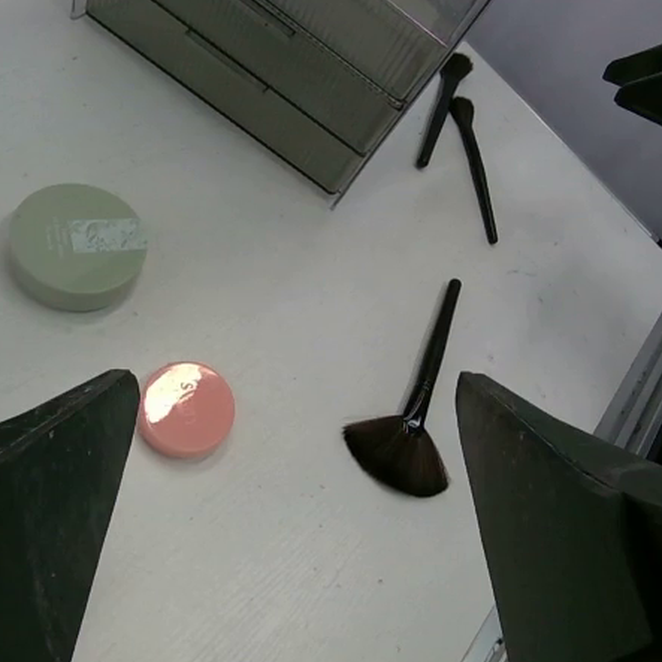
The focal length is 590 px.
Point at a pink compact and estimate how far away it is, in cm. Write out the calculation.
Pixel: (186, 407)
Edges: (186, 362), (186, 458)
Size in pixels = 458 − 362 = 96 px
True size ≈ 5.6 cm
Depth = focal length × true size / size in pixels = 590 × 5.6 / 96 = 34.4 cm
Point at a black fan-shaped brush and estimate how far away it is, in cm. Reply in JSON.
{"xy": [408, 437], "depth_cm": 40.1}
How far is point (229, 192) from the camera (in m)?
0.442
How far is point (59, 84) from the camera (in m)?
0.422
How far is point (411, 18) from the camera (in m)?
0.353
